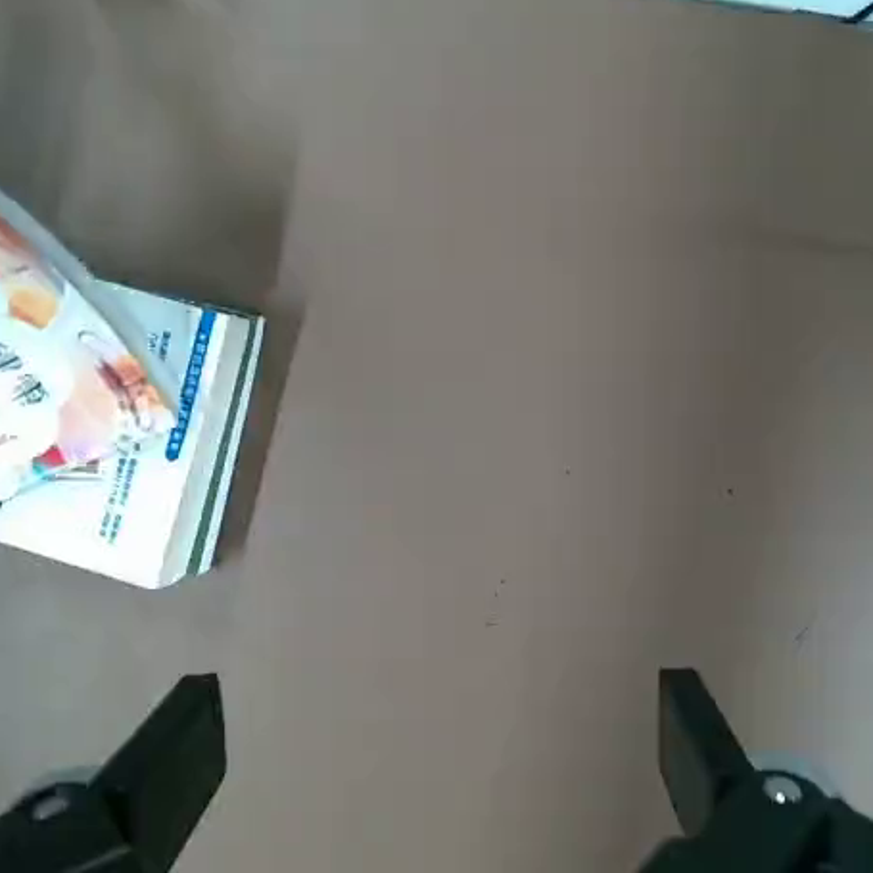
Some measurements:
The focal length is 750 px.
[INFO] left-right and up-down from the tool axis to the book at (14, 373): left: 22.8cm / up: 5.1cm
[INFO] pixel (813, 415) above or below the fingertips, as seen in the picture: above
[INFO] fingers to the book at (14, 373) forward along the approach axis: 21.8cm
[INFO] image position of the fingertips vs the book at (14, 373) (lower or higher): lower
